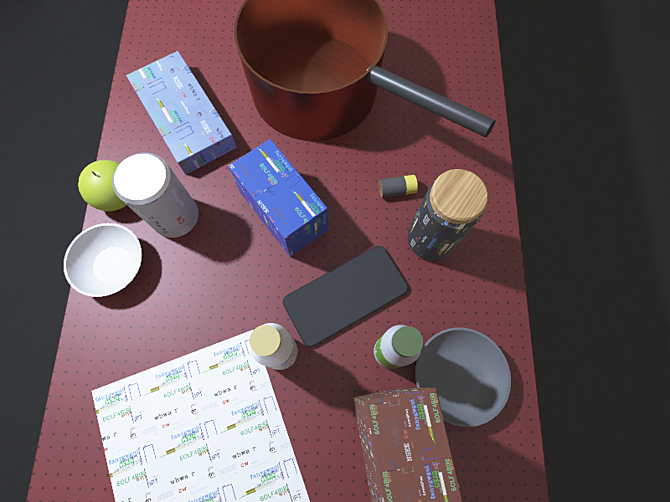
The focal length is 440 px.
Q1. Along the optical axis, what's the offset from the bottle at pixel (x=399, y=346) to the spot at (x=126, y=262), in cm?
A1. 15 cm.

Q2. Is the phone at pixel (x=344, y=295) less than 90 cm away from where the picture was taken? True or false?
A2. True.

Q3. the depth at the box at pixel (x=280, y=197), in cm?
A3. 54 cm.

Q4. How far does the camera sit from the spot at (x=213, y=20), in cm?
A4. 72 cm.

